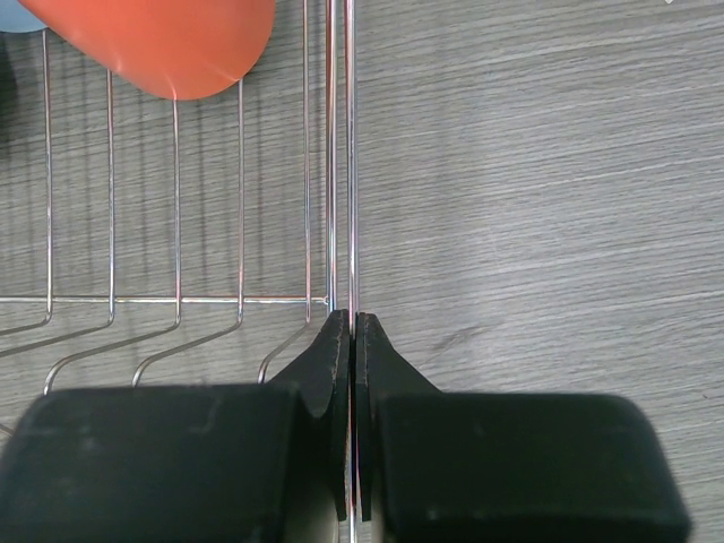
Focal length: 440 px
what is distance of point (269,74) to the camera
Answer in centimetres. 22 centimetres
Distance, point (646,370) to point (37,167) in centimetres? 33 centimetres
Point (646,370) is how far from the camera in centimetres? 23 centimetres
